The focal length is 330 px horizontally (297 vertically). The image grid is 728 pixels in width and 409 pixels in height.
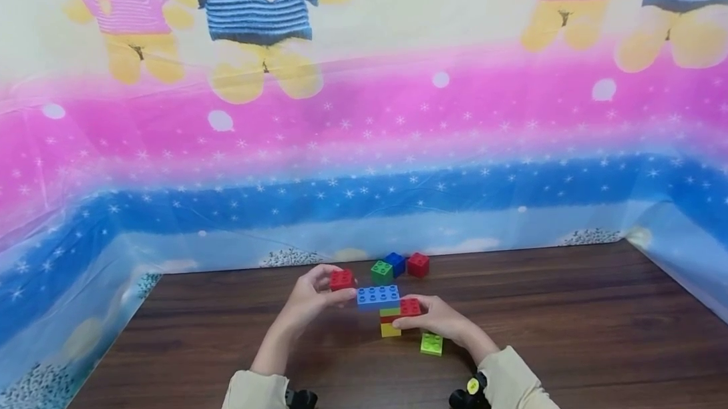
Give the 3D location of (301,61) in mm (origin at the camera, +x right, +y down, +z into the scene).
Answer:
(-94, -240, 496)

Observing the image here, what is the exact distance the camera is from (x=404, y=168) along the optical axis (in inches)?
24.12

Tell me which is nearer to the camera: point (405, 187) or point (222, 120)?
point (222, 120)

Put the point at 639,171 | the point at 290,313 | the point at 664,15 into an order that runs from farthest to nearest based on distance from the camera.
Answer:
the point at 639,171 > the point at 664,15 > the point at 290,313

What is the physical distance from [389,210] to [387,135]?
6.57 inches

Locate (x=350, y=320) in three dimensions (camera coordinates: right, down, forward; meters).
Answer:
(-0.023, 0.222, 0.586)

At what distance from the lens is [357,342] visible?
55.0cm

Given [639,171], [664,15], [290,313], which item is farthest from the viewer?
[639,171]

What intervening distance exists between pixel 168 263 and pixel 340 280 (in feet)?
1.37

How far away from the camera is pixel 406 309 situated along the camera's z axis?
53.2 centimetres

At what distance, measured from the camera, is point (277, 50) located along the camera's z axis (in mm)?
483

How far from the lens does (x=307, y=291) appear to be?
0.47 meters

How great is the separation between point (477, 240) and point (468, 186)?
0.467ft

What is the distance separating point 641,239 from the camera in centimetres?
70.2

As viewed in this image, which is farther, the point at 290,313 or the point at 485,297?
the point at 485,297

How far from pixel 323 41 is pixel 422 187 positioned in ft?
1.06

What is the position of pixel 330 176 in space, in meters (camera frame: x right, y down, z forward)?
(-0.062, -0.058, 0.613)

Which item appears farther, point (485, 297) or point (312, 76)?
point (485, 297)

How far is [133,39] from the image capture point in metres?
0.46

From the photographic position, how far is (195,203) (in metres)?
0.61

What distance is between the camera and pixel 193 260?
68.9cm

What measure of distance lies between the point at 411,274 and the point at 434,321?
174mm

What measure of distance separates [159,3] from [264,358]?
0.53 metres
